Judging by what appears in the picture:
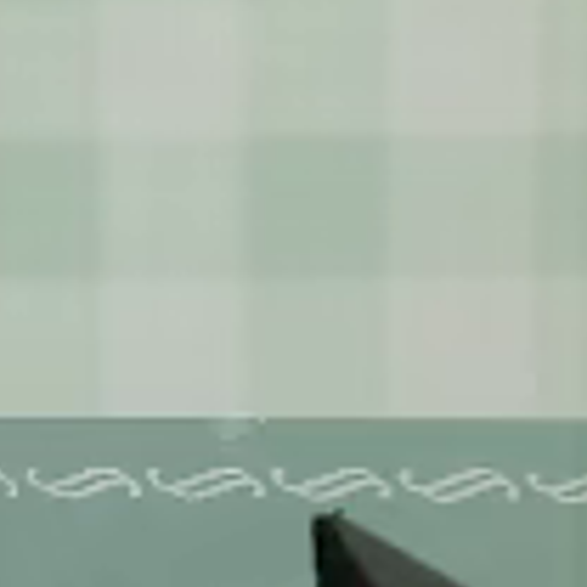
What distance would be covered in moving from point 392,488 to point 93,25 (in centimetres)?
15.8

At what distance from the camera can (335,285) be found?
37.6cm

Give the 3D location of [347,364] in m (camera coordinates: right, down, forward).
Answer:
(0.015, 0.020, 0.377)

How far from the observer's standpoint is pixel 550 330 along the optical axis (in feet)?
1.25

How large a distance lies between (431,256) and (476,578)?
0.309 ft

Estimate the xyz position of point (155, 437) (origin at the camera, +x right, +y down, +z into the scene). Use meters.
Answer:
(-0.040, 0.042, 0.374)

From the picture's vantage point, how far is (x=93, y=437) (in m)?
0.37

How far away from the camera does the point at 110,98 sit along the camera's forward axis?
0.37 metres

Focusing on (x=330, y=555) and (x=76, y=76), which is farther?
(x=76, y=76)

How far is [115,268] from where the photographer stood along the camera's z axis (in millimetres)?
370

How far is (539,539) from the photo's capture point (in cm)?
38.6

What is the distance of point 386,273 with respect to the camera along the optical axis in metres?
0.38

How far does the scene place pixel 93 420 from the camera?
1.222ft

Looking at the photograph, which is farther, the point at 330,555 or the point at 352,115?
the point at 352,115

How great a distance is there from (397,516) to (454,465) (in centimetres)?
2.2

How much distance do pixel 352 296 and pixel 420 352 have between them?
0.03 m

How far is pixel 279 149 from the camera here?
371 mm

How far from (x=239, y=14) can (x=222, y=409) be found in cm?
11.3

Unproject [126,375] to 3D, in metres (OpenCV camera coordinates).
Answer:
(-0.048, 0.024, 0.372)

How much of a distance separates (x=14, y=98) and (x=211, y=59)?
5.7cm

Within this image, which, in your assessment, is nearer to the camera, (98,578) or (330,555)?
(330,555)
